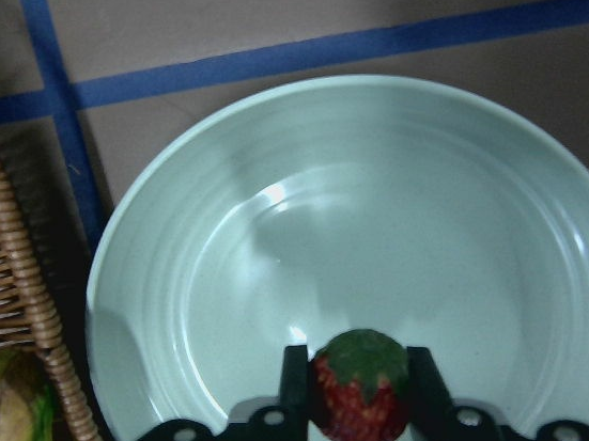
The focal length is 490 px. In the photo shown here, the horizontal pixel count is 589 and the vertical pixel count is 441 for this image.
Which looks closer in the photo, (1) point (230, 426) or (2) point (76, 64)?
(1) point (230, 426)

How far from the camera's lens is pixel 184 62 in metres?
0.185

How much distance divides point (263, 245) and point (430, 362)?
0.265 ft

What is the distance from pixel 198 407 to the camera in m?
0.207

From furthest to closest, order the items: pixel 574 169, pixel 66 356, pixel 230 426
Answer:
pixel 66 356
pixel 574 169
pixel 230 426

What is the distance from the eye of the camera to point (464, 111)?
168mm

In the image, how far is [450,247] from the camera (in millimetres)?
192

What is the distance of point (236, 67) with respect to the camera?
7.23 inches

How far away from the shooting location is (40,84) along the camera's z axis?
0.192 m

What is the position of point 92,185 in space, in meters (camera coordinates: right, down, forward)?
(-0.081, -0.014, 0.200)

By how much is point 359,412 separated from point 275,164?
94 mm

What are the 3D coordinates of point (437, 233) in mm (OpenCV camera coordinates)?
(56, 5, 191)

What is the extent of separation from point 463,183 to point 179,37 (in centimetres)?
11.9

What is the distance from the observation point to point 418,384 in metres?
0.134

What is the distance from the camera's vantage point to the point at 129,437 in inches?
7.51

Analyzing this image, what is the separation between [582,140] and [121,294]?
183mm

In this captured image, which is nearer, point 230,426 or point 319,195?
point 230,426

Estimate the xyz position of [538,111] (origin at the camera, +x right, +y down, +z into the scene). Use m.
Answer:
(0.089, -0.040, 0.178)

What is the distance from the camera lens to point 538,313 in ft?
0.634

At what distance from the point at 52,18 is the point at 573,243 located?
0.210 meters

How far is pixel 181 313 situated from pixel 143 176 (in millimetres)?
60

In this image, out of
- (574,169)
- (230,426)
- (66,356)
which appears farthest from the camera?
(66,356)
